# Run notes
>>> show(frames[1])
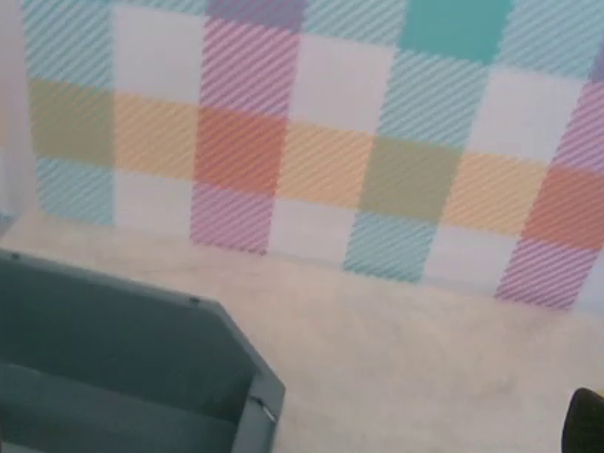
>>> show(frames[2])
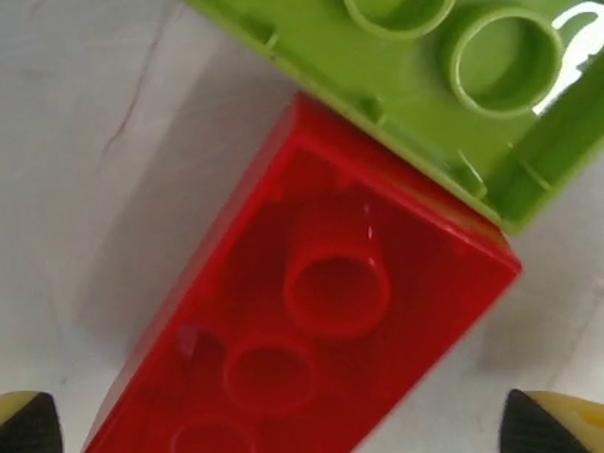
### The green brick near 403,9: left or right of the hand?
right

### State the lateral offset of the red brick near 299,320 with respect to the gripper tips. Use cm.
right by 0.2

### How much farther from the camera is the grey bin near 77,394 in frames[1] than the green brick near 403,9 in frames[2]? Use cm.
39.7

